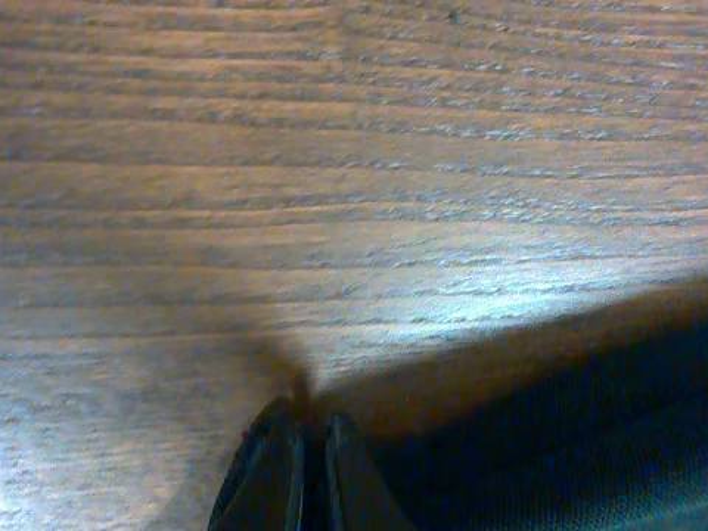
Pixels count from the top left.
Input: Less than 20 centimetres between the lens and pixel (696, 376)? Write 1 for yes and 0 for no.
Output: 1
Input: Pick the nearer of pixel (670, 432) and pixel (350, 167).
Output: pixel (350, 167)
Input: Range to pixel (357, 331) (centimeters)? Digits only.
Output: 9.8
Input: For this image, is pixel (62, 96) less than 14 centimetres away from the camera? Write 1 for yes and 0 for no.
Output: 1
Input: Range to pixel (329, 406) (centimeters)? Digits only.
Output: 10.1
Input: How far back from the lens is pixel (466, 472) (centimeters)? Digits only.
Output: 11.0
